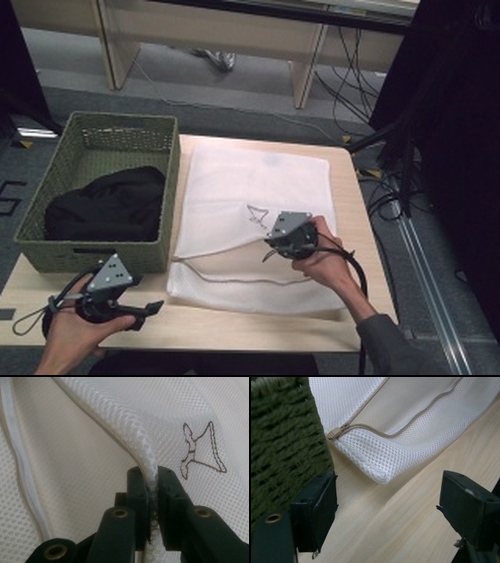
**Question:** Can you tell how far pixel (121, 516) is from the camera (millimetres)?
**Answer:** 70 millimeters

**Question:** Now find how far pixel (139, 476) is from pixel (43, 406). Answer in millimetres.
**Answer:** 133 millimeters

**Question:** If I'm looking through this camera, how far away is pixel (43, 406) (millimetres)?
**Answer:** 184 millimeters

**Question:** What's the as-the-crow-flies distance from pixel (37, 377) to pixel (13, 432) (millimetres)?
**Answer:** 63 millimeters

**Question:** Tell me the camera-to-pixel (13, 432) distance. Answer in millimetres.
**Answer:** 168 millimeters

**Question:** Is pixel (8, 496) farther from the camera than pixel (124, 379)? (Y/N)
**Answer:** N

